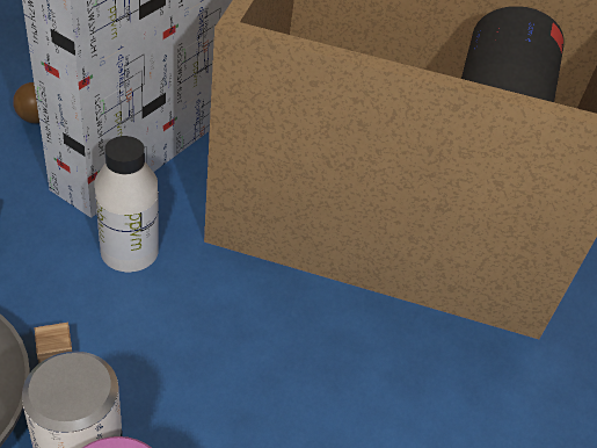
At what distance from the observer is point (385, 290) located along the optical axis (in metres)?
0.703

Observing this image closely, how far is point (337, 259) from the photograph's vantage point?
693 millimetres

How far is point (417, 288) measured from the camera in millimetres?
690

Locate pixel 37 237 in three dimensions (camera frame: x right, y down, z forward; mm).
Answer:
(-226, 12, 706)

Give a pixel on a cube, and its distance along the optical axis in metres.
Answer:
(52, 340), 0.605 metres

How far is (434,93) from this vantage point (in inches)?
21.90

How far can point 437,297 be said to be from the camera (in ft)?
2.269

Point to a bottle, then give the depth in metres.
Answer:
[126, 207], 0.635 metres

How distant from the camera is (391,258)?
0.675 metres

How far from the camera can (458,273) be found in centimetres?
66.5

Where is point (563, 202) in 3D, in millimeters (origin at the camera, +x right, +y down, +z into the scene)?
(190, -15, 589)

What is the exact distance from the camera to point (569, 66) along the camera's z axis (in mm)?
721
